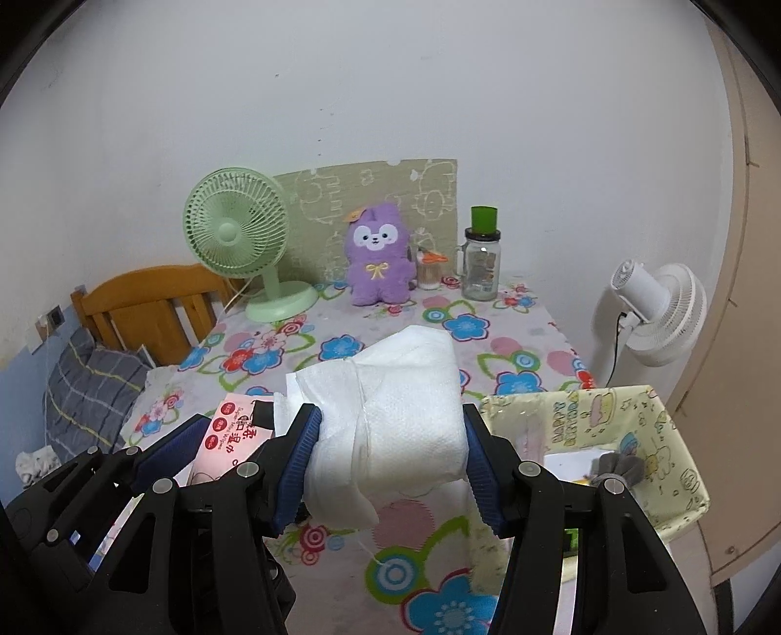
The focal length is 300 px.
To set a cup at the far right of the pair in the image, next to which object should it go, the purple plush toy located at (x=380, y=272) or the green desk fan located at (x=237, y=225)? The purple plush toy.
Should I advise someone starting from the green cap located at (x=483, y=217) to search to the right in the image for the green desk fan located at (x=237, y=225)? No.
